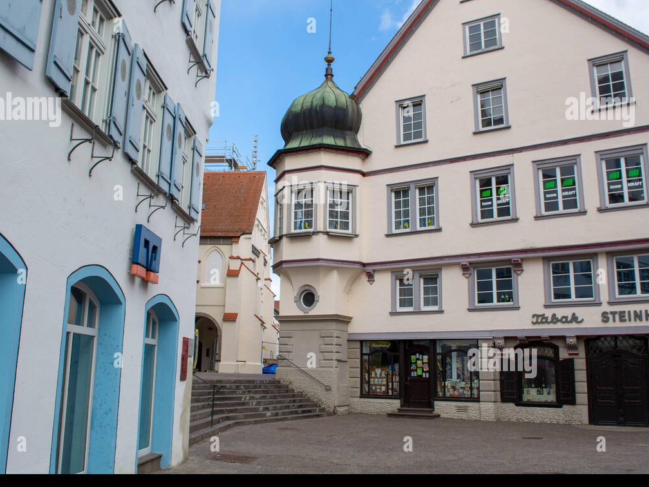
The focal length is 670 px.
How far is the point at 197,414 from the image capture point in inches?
702

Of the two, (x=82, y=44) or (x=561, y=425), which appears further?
(x=561, y=425)

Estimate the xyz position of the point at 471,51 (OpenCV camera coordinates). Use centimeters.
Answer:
(545, -710, 2481)

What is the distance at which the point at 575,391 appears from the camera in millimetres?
21008

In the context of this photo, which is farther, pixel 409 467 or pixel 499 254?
pixel 499 254

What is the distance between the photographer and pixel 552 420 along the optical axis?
21.4 metres

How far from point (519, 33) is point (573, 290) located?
9314 millimetres

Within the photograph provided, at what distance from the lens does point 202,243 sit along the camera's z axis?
4039 cm

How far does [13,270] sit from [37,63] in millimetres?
1914

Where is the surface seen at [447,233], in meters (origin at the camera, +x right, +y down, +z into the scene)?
(4.34, -0.36, 23.88)

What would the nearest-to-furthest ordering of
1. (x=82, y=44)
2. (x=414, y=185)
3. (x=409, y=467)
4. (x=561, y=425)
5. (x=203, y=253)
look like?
1. (x=82, y=44)
2. (x=409, y=467)
3. (x=561, y=425)
4. (x=414, y=185)
5. (x=203, y=253)

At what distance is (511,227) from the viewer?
2269 centimetres

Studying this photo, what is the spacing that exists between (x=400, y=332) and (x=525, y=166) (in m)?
7.24

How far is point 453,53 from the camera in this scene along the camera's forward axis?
2514 cm

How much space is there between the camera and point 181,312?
39.6ft

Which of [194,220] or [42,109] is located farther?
[194,220]

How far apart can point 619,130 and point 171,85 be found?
15.8 m

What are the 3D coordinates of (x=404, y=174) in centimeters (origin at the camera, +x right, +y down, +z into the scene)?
(299, -258, 2526)

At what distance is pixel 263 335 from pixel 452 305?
869 inches

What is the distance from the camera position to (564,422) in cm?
2114

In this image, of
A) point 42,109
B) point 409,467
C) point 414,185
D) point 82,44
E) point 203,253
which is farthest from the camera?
point 203,253

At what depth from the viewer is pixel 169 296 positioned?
11.3 meters

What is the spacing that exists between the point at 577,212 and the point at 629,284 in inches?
106
